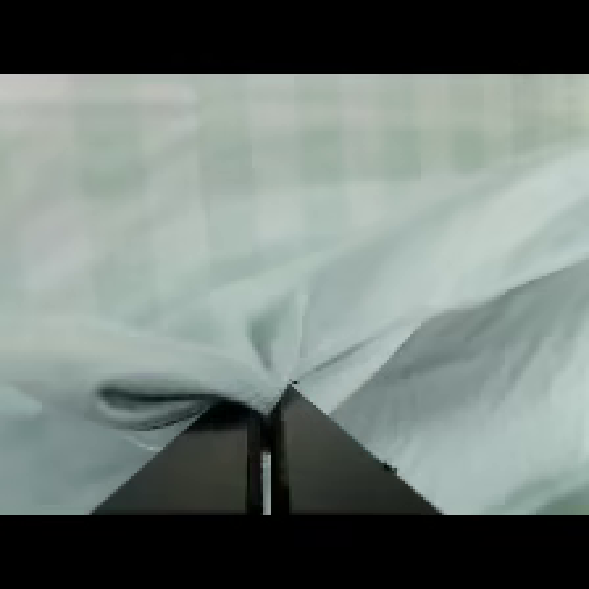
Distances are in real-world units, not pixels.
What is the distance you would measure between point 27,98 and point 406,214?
0.945ft

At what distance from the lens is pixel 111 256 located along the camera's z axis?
0.382 metres

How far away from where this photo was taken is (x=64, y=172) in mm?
366

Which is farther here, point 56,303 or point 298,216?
point 298,216

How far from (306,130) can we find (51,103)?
0.577ft

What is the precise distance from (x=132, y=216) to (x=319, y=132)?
0.510 feet

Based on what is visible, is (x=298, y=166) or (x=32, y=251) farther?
(x=298, y=166)

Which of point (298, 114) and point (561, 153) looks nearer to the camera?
point (298, 114)

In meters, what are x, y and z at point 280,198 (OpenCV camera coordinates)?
(0.004, -0.074, 0.443)

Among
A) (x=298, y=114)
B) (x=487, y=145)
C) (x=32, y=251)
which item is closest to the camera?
(x=32, y=251)

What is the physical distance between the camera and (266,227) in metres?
0.439

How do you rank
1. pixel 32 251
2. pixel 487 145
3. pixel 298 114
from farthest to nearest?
pixel 487 145 > pixel 298 114 > pixel 32 251

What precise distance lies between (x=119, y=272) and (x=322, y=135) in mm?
181

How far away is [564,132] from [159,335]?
44.0cm

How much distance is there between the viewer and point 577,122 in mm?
607

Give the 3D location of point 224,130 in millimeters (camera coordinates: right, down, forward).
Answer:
(-33, -116, 418)

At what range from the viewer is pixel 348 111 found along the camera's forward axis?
1.538ft

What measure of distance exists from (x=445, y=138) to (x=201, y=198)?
0.751ft

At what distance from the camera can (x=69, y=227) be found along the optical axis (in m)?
0.369

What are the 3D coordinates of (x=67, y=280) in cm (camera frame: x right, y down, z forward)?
(-12.1, -1.4, 36.9)

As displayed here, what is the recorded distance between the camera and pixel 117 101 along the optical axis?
0.380m

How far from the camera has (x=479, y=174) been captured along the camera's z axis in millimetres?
544

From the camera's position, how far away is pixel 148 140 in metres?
0.392
